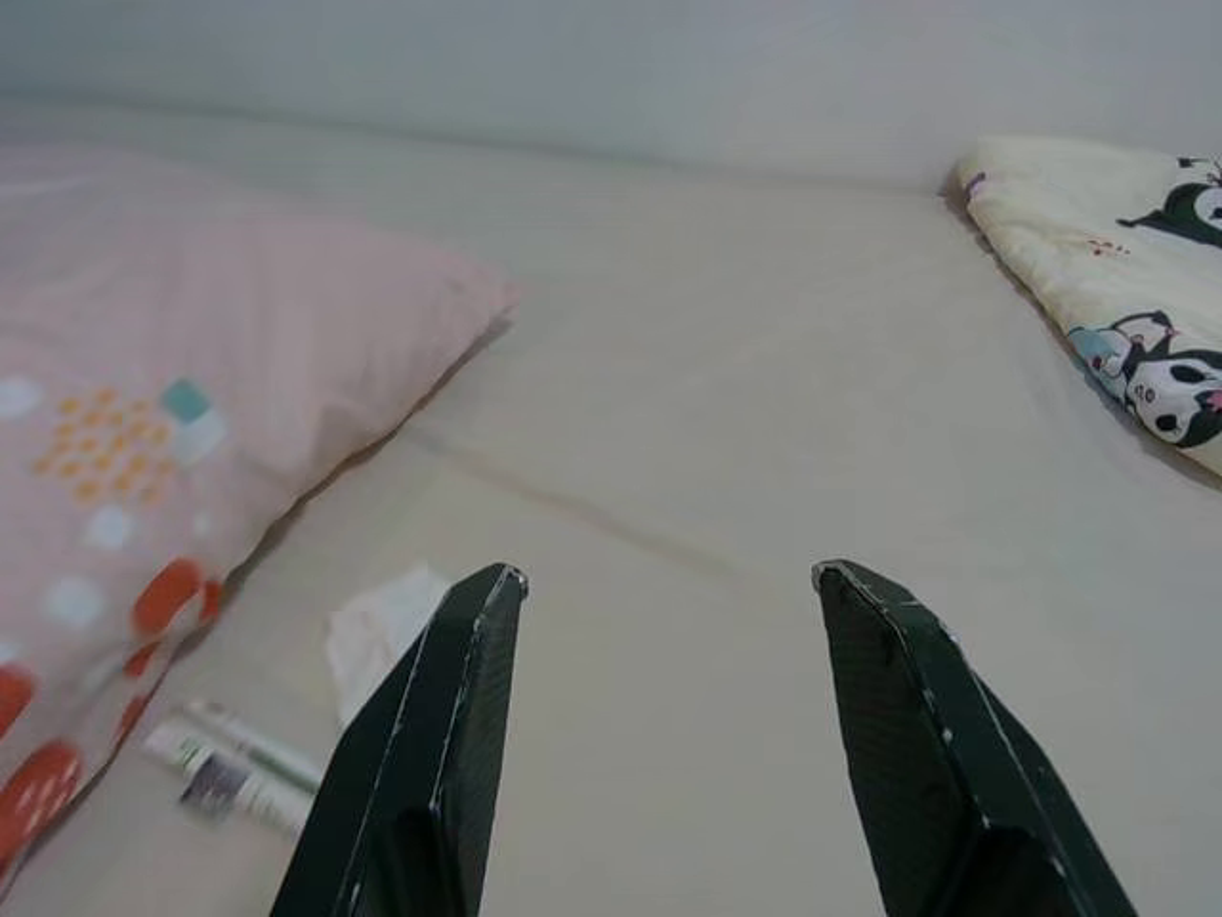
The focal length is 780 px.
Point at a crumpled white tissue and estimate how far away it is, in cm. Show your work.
Position in the image: (380, 618)
Edges: (332, 678), (422, 564)
Span in pixels = sqrt((422 - 332)^2 + (678 - 564)^2) = 145 px
Physical span ≈ 8.5 cm
Distance from the camera = focal length * physical span / span in pixels = 780 * 8.5 / 145 = 45.7 cm
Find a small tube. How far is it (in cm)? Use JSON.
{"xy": [237, 763], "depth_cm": 36.8}
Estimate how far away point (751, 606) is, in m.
0.48
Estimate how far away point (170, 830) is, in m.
0.36
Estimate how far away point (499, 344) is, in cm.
63.9
